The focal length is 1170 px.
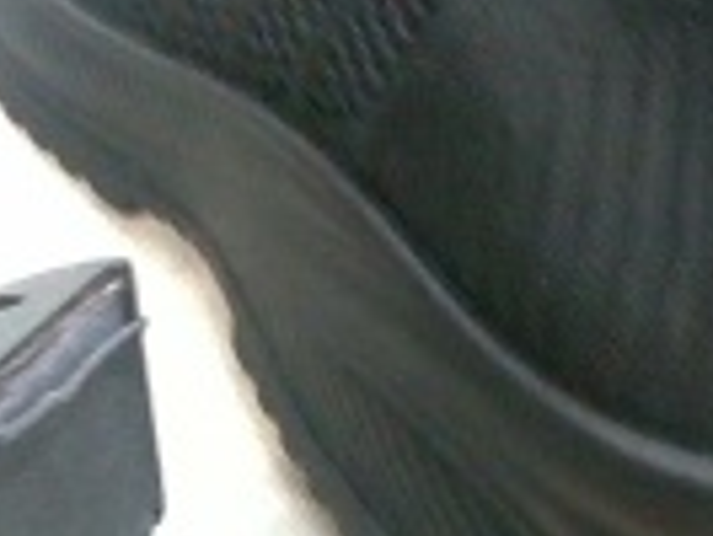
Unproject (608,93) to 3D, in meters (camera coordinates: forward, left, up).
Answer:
(0.143, -0.031, 0.022)

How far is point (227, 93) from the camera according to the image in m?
0.186

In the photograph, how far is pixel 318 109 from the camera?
0.171 m

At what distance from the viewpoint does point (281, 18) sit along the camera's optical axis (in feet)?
0.588

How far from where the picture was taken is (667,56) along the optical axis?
0.464ft

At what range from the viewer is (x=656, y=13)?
14.3cm

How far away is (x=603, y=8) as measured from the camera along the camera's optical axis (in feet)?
0.478

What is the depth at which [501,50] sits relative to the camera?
0.149 m

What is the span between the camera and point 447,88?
0.153 metres

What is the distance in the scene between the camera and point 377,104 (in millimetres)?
162

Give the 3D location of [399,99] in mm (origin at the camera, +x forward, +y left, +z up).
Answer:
(159, -6, 23)
